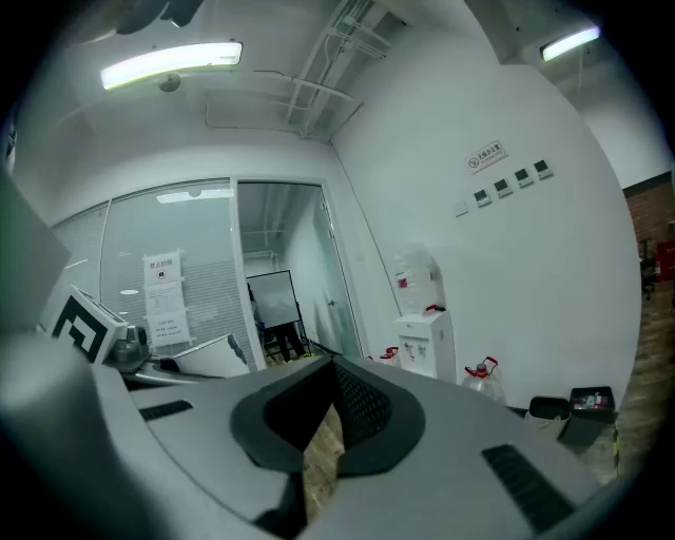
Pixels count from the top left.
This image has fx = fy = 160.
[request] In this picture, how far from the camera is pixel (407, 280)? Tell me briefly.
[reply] The camera is 40.3 inches from pixel (407, 280).
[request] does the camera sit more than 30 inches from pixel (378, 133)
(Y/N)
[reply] Y.
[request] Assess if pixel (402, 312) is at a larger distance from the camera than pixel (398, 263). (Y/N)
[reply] Y.
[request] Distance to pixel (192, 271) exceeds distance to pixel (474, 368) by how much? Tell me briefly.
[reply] 6.3 inches farther.
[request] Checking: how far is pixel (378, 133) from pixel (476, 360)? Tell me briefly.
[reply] About 81.5 inches apart.
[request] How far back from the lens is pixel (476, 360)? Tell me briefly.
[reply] Roughly 32.5 inches.
